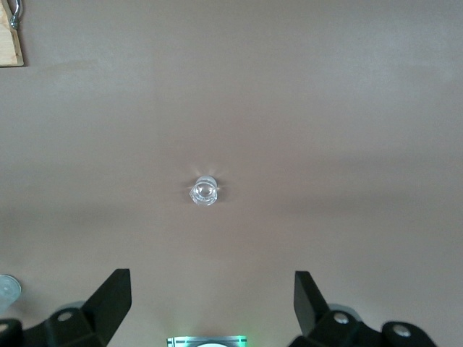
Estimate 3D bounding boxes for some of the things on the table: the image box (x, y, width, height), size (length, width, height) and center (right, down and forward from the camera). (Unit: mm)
- small clear glass: [190, 176, 28, 30], [50, 50, 46], [-55, 33, 564] mm

